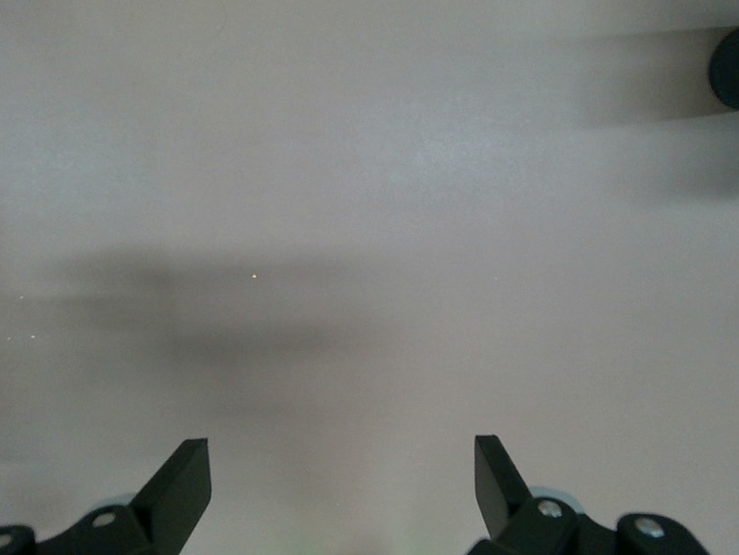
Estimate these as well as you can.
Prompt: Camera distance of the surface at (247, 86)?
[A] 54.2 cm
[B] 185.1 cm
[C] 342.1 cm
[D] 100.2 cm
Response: A

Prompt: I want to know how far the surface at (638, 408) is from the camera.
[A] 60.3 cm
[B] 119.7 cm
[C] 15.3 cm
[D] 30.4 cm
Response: A

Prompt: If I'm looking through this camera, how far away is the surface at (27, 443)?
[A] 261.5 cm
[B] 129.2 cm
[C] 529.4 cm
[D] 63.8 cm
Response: D

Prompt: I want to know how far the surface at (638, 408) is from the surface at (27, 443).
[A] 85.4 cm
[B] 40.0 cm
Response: A

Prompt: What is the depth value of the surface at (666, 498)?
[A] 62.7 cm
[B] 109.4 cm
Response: A

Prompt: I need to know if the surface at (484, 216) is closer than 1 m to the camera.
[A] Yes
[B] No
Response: A

